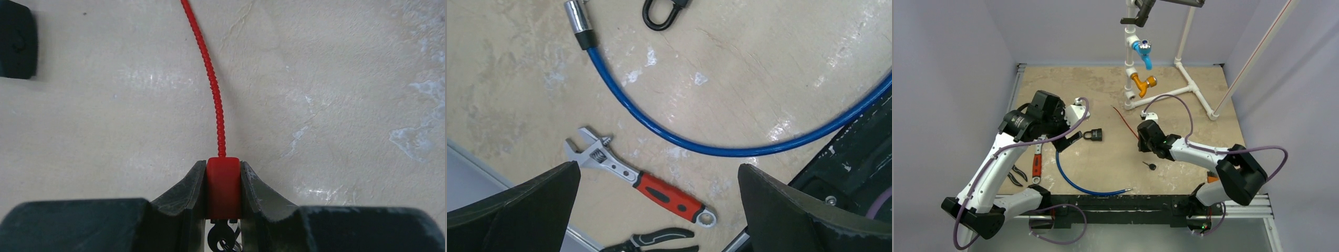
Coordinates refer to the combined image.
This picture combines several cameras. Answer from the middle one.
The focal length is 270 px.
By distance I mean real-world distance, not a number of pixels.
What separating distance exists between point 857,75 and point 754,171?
0.872 ft

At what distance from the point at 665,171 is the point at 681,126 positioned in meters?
0.074

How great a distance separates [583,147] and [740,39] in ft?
0.904

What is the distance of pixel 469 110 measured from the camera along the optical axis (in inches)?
17.58

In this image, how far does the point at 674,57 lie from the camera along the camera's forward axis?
0.346 metres

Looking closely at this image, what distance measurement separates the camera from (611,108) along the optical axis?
387 millimetres

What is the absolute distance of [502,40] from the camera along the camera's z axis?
15.50 inches

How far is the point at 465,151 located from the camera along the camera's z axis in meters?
0.486

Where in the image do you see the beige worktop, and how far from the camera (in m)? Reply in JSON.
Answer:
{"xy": [778, 47], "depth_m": 0.315}

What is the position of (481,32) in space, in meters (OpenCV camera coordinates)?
(-0.282, -0.140, 0.398)

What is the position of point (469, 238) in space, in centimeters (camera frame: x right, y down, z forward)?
(-5.0, 2.8, 6.7)

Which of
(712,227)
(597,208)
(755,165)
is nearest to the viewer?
(755,165)

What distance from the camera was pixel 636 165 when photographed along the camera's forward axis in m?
0.405

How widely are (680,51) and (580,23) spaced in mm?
130

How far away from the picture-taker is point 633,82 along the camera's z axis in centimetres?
36.8

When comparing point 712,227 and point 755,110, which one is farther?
point 712,227

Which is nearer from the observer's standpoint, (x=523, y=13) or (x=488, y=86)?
(x=523, y=13)

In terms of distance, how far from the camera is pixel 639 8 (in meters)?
0.337
